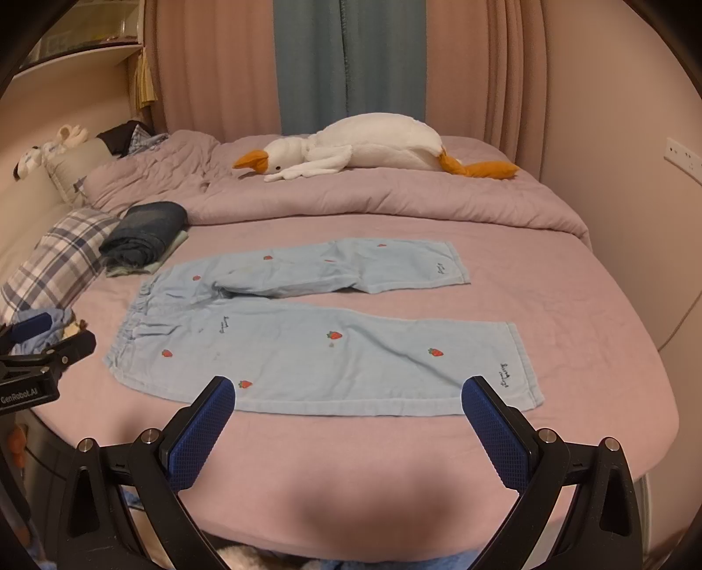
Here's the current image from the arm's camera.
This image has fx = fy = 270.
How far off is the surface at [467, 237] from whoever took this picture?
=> 564 mm
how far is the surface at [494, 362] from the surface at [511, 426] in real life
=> 293 mm
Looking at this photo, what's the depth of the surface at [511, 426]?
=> 70 mm
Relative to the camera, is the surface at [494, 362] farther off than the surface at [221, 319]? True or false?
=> false
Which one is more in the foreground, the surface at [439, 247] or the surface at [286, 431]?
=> the surface at [286, 431]
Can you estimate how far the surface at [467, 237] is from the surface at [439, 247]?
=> 95 mm
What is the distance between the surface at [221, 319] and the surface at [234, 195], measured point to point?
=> 432 mm
